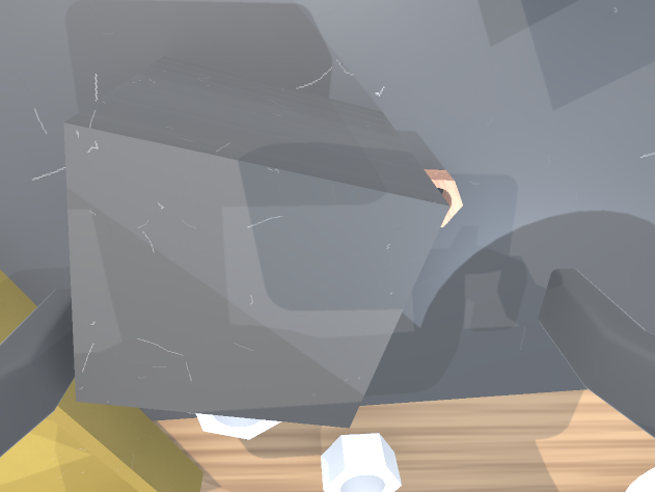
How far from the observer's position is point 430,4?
3.52 inches

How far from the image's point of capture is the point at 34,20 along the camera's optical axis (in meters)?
0.09

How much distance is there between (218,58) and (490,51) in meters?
0.06

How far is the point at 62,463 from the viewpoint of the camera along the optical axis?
15.3cm

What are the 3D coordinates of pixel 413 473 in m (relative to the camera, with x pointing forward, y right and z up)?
(0.184, 0.036, -0.096)

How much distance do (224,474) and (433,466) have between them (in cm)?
8.6

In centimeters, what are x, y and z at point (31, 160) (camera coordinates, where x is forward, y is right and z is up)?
(9.9, -6.8, 2.0)

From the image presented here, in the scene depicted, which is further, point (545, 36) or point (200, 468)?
point (200, 468)

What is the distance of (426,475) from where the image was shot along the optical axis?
0.18m

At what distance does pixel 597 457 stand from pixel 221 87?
0.21 m

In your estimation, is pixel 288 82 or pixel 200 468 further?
pixel 200 468

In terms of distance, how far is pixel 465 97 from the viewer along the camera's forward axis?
10.0cm

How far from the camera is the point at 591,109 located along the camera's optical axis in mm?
104

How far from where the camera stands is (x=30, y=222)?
0.11 meters

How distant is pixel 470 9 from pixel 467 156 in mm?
32

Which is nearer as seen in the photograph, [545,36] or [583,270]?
[545,36]

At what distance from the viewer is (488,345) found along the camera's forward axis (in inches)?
5.67
